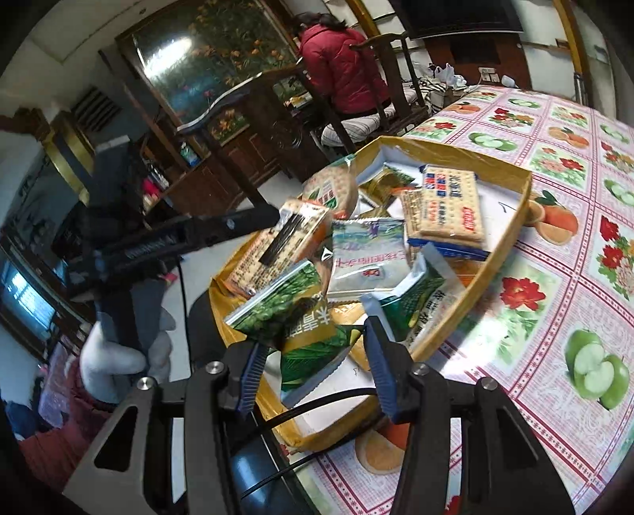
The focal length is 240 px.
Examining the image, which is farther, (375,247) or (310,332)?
(375,247)

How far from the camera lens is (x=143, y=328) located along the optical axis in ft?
0.451

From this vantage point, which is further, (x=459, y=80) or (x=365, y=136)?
(x=459, y=80)

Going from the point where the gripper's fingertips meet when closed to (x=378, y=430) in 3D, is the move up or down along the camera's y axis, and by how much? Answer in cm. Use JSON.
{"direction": "down", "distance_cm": 8.1}

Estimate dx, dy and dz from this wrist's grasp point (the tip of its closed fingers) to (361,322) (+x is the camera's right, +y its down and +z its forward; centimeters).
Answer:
(3.1, 0.6, 3.4)

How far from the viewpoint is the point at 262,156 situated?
8.820 ft

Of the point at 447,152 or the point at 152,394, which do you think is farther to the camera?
the point at 447,152

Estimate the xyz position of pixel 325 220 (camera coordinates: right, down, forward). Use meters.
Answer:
(0.010, -0.037, 0.219)

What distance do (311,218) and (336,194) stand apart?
0.052m

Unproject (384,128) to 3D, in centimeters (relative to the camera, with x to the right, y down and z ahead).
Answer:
(36.3, -69.3, 110.7)

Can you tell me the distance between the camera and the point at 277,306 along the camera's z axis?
3.66 inches

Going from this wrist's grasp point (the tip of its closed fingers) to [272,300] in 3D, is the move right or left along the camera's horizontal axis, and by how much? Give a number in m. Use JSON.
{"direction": "left", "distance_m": 0.018}

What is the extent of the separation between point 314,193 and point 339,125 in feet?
1.745

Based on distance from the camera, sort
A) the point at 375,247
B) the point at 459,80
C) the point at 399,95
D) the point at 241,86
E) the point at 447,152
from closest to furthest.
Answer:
the point at 375,247 < the point at 447,152 < the point at 241,86 < the point at 399,95 < the point at 459,80

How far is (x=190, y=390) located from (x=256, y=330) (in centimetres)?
3.6

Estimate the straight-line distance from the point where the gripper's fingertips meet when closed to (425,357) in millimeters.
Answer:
73

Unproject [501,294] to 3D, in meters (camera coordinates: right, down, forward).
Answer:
(0.150, 0.026, 0.153)

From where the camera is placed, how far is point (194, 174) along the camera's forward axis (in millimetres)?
2328

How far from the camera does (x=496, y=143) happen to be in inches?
10.41

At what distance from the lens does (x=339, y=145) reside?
3.970ft

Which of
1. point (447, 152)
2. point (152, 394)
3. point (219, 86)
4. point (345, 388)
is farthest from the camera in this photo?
point (219, 86)

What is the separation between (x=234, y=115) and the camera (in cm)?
235.8

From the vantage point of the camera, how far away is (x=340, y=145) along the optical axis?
1206mm

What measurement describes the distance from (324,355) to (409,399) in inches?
1.64

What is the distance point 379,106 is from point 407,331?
1232mm

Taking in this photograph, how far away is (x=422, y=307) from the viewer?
155mm

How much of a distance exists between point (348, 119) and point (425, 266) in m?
1.396
